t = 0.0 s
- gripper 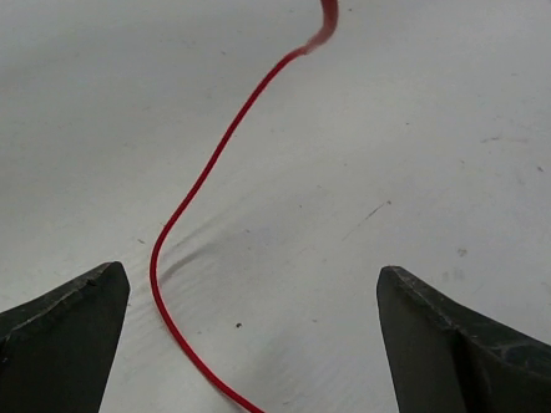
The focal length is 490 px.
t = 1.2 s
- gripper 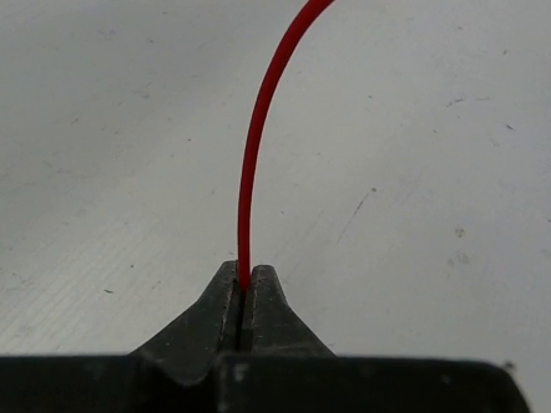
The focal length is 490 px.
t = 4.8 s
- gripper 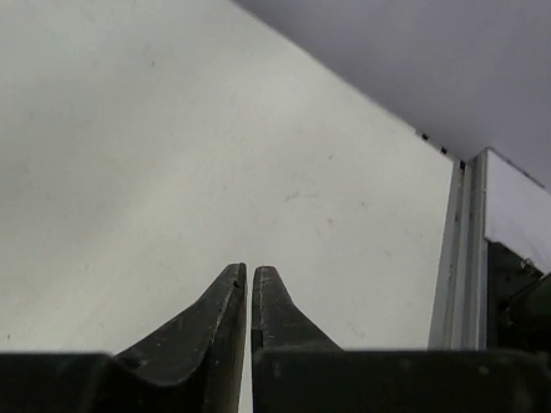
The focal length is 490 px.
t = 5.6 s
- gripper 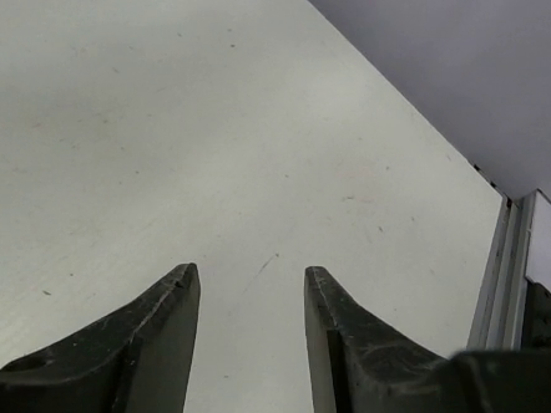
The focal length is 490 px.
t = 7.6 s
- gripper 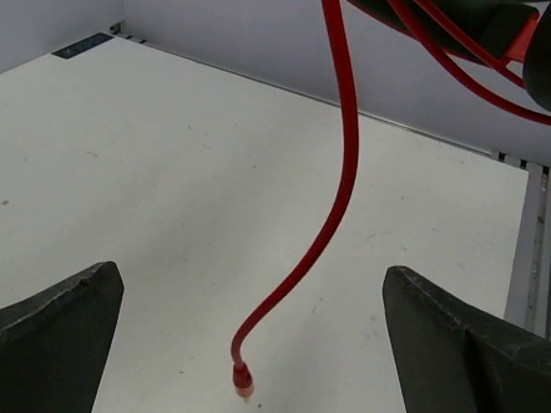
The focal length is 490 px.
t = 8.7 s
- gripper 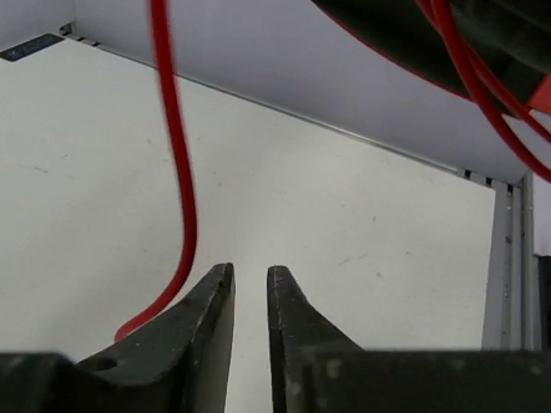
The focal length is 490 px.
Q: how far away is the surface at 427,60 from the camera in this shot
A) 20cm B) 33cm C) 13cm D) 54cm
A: A)
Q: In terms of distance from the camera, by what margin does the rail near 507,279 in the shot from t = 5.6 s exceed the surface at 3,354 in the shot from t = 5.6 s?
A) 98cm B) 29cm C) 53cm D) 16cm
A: B)
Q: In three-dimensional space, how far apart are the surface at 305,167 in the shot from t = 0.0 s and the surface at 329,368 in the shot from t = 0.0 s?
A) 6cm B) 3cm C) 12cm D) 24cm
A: C)
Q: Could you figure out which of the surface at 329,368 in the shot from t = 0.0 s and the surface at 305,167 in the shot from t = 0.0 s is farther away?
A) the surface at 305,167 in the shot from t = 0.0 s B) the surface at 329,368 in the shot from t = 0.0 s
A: A)
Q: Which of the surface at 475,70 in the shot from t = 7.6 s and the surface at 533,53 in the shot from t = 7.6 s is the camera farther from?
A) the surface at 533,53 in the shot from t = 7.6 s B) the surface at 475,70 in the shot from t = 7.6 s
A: B)
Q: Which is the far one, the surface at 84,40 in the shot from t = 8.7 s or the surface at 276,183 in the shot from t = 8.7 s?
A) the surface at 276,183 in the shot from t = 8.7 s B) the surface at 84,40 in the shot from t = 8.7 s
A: B)
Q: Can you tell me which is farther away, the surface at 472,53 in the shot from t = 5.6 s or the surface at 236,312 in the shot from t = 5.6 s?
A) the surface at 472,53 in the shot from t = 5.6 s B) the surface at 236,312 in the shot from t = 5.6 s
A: A)
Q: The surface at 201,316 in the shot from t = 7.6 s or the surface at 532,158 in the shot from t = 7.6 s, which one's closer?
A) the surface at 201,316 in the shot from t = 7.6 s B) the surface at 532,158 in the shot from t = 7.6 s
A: A)
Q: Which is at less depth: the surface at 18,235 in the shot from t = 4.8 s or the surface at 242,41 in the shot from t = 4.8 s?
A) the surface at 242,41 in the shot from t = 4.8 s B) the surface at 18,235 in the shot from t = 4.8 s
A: B)
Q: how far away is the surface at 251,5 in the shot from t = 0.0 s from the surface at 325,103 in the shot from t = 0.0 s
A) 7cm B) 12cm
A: B)
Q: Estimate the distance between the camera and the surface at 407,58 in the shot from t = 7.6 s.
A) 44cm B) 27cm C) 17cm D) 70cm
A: D)
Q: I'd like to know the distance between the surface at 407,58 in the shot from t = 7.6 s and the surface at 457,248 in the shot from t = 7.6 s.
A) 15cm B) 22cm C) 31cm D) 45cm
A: C)
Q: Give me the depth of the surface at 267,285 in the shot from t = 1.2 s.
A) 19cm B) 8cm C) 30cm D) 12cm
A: D)
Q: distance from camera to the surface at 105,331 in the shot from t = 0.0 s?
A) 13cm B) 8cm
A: A)
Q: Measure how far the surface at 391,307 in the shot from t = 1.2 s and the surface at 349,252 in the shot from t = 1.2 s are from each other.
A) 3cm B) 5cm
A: A)
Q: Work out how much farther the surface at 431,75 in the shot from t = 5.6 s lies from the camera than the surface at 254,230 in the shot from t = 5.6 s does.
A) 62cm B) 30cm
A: B)
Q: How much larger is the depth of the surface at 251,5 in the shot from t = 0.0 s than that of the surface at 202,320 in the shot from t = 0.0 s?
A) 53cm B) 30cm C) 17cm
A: C)
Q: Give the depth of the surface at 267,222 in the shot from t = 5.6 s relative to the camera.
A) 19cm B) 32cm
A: B)
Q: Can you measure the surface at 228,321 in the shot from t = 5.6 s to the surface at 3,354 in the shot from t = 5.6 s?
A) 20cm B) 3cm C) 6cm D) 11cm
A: D)
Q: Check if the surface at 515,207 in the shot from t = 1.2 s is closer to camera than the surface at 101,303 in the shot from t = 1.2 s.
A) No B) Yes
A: A)
